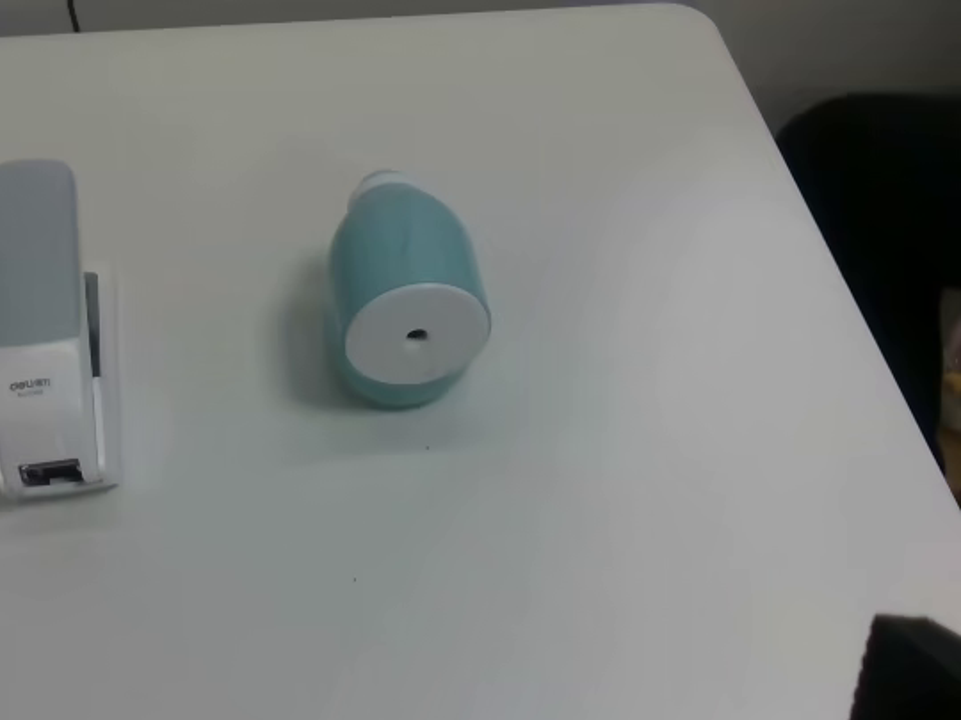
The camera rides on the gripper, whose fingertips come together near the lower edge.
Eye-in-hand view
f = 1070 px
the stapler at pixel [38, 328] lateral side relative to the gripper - Left.
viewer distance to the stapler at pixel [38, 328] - 0.414 m.
